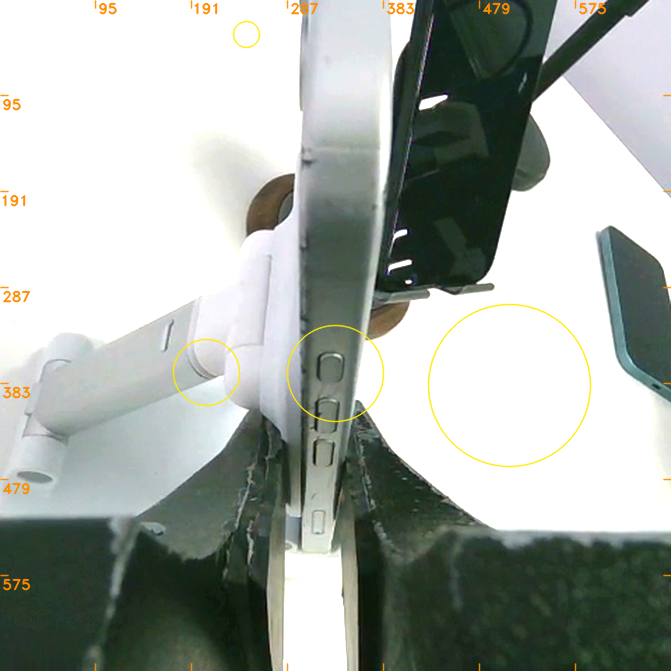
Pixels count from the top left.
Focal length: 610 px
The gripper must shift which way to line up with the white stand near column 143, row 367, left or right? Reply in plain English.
I'm going with left.

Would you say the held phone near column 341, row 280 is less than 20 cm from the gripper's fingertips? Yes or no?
yes

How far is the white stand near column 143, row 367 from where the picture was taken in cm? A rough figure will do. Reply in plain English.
Looks like 14 cm.

